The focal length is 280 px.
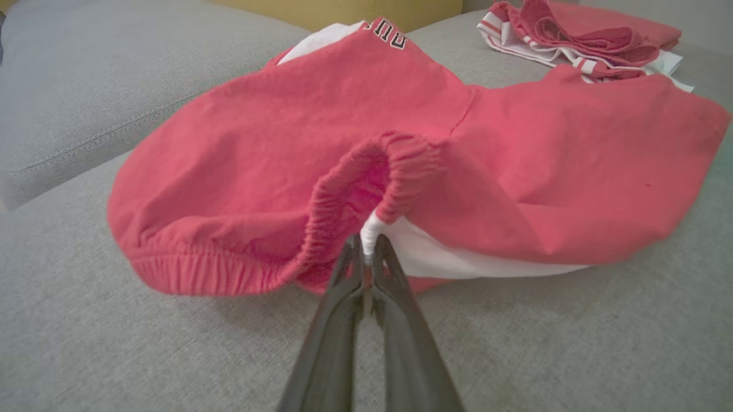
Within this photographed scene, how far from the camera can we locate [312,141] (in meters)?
0.136

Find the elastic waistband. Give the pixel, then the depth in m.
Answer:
[355,172], 0.101 m

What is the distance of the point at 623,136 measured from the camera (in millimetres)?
176

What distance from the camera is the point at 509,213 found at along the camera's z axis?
0.333 feet

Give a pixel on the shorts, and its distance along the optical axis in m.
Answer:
[275,148], 0.125 m

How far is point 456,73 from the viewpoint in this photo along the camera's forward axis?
0.867ft

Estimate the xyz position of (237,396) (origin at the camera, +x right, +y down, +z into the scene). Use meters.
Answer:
(-0.049, 0.068, 0.104)

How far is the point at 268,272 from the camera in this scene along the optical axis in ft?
0.370

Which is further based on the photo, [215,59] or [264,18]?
[264,18]

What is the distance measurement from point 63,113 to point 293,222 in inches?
17.99

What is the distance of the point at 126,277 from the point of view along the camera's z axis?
5.56 inches

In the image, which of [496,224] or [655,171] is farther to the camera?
[655,171]

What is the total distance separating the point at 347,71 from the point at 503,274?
0.477 ft

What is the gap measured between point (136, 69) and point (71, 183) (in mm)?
280

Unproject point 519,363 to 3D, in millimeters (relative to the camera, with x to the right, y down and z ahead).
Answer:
(61, 57, 109)

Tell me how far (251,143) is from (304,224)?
0.045m

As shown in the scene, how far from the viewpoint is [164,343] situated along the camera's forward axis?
0.388 ft

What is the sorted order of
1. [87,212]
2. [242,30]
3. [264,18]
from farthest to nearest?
[264,18], [242,30], [87,212]

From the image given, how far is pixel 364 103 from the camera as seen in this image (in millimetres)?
176
